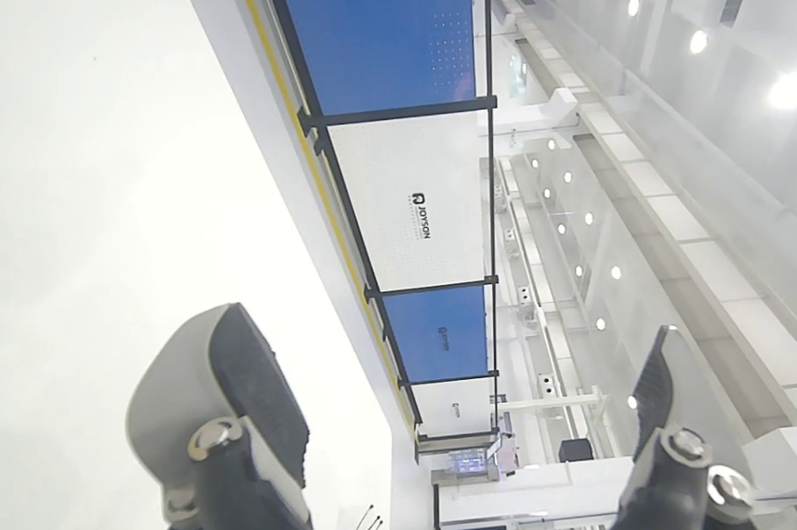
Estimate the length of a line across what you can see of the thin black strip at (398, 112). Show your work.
Physical size ≈ 97.4 cm
Endpoints: (303, 123), (496, 101)
Apparent size = √((496 − 303)² + (123 − 101)²) = 194 px
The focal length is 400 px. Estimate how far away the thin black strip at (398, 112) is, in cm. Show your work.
Depth = focal length × physical size ÷ apparent size = 400 × 97.4 ÷ 194 = 200.8 cm
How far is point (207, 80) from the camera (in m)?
0.370
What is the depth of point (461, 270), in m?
2.626
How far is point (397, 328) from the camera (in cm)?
298.9
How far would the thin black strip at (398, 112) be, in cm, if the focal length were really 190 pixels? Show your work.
Depth = focal length × physical size ÷ apparent size = 190 × 97.4 ÷ 194 = 95.4 cm
